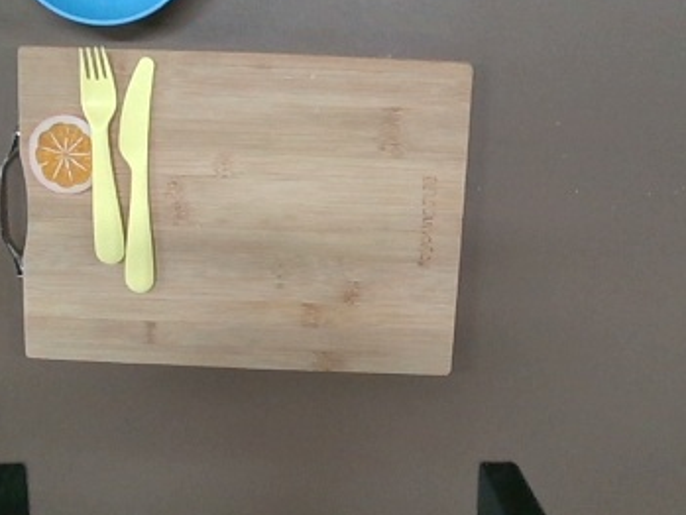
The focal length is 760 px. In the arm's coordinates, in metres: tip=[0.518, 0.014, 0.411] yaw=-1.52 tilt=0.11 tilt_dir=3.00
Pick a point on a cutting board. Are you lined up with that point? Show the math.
Cutting board: at (307, 181)
Going straight down, the gripper lands at: (300, 169)
Error right in the picture ≈ 0.005 m
Error up in the picture ≈ -0.009 m
Picture right, in the arm's axes = (cos(yaw), sin(yaw)) = (cos(-1.52), sin(-1.52)) = (0.051, -0.999)
Picture up, in the arm's axes = (-sin(yaw), cos(yaw)) = (0.999, 0.051)
Move = error right · picture right + error up · picture up = 0.005 · (0.051, -0.999) + (-0.009) · (0.999, 0.051) = (-0.009, -0.005) m
Target = tip + move = (0.518, 0.014) + (-0.009, -0.005) = (0.509, 0.009) m
Length of the move = √((-0.009)² + (-0.005)²) = 0.010 m
Lined up (within 0.02 m)? 0.010 < 0.02, so yes
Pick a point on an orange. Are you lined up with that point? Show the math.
Orange: at (63, 138)
Going straight down, the gripper lands at: (300, 169)
Error right in the picture ≈ -0.172 m
Error up in the picture ≈ 0.027 m
Picture right, in the arm's axes = (cos(yaw), sin(yaw)) = (cos(-1.52), sin(-1.52)) = (0.051, -0.999)
Picture up, in the arm's axes = (-sin(yaw), cos(yaw)) = (0.999, 0.051)
Move = error right · picture right + error up · picture up = -0.172 · (0.051, -0.999) + 0.027 · (0.999, 0.051) = (0.018, 0.173) m
Target = tip + move = (0.518, 0.014) + (0.018, 0.173) = (0.536, 0.187) m
Length of the move = √(0.018² + 0.173²) = 0.174 m
Lined up (within 0.02 m)? 0.174 ≥ 0.02, so no
